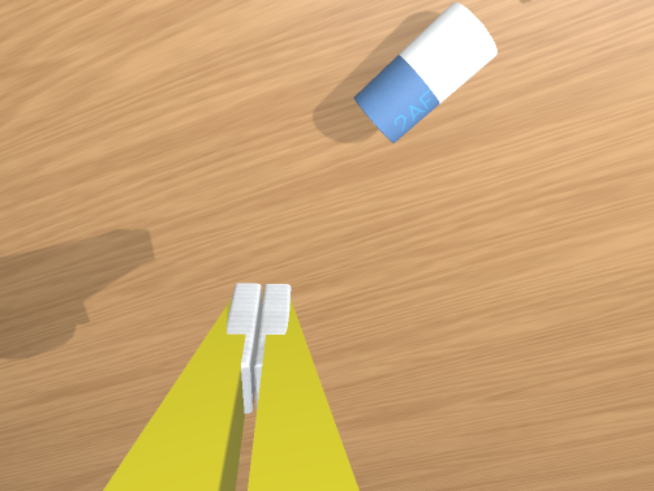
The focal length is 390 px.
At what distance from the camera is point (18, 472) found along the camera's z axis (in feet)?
1.044

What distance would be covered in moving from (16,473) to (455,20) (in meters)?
0.445

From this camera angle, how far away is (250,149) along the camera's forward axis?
18.0cm

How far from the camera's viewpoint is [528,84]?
0.564 ft

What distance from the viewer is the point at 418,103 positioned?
14.9 centimetres

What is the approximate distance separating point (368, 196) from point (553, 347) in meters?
0.167

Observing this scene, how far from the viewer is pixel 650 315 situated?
253mm

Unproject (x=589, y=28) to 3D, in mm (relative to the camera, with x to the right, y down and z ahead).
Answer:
(108, -90, 161)

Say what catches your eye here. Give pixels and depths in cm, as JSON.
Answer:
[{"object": "battery", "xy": [426, 72], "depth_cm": 14.3}]

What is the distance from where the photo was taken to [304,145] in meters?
0.181

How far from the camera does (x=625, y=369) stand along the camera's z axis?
279mm

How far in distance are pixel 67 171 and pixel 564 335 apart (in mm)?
302

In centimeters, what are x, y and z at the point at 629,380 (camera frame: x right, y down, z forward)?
(20.5, 9.1, 28.6)

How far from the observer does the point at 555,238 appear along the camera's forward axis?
0.715 feet
